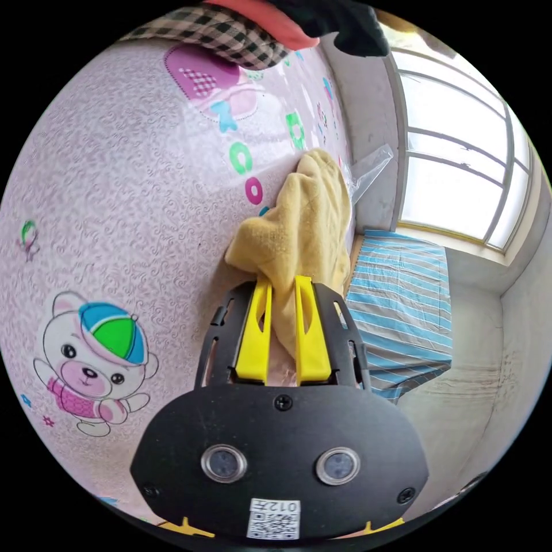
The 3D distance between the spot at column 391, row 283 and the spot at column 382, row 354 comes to sixty-seven centimetres.
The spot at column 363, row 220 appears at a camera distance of one hundred eighty-five centimetres.
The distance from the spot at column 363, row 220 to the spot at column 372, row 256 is fifty-seven centimetres.
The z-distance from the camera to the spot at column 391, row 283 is one hundred thirty-one centimetres.
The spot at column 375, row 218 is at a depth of one hundred seventy-four centimetres.
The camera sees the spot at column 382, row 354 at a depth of one hundred one centimetres.
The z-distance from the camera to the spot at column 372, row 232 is one hundred eighty-eight centimetres.
